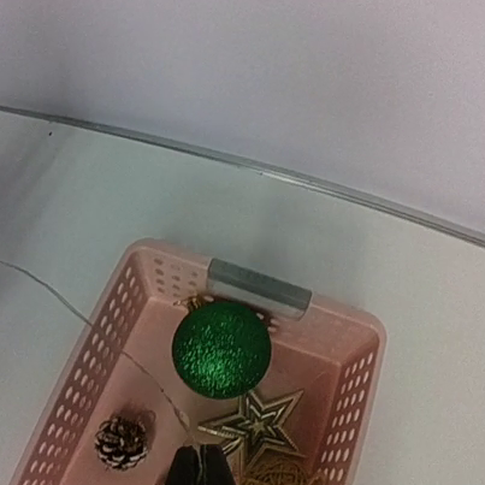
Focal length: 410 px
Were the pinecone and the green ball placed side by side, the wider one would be the green ball.
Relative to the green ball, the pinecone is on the left in the image.
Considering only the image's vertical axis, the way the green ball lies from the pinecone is up.
